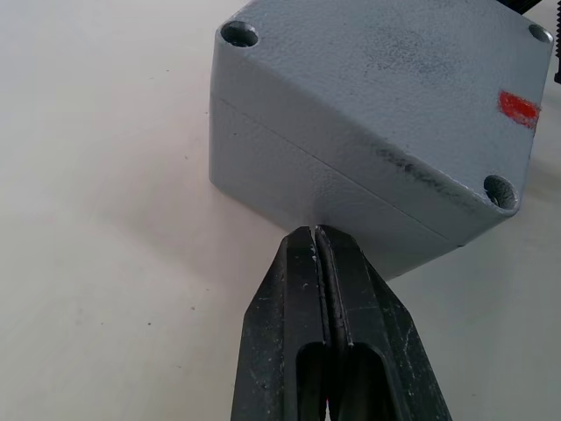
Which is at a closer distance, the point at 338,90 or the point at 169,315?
the point at 338,90

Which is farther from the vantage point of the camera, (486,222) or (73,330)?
(73,330)

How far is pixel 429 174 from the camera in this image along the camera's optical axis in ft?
0.23

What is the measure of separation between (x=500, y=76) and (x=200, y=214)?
0.311 feet

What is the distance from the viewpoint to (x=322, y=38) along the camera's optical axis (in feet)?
0.25

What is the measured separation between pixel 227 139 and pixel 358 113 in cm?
3.5

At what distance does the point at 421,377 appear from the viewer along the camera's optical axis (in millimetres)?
55

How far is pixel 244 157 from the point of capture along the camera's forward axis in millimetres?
94

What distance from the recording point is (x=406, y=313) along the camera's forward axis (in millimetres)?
65

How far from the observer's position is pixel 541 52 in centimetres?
9.9

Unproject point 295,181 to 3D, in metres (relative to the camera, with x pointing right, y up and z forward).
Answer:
(0.004, 0.007, 0.090)

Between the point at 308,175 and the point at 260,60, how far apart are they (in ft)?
0.10

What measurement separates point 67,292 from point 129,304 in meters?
0.02

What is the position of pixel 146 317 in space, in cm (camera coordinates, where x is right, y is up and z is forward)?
(-3.8, -3.1, 9.8)

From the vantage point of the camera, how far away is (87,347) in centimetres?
9.3

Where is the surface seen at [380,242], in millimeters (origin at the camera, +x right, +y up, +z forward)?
(26, -8, 89)

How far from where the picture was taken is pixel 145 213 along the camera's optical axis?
111 mm

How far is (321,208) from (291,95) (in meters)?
0.03

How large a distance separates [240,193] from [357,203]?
0.04 m

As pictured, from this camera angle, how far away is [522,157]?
3.02 inches

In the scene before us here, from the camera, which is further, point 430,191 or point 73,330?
point 73,330
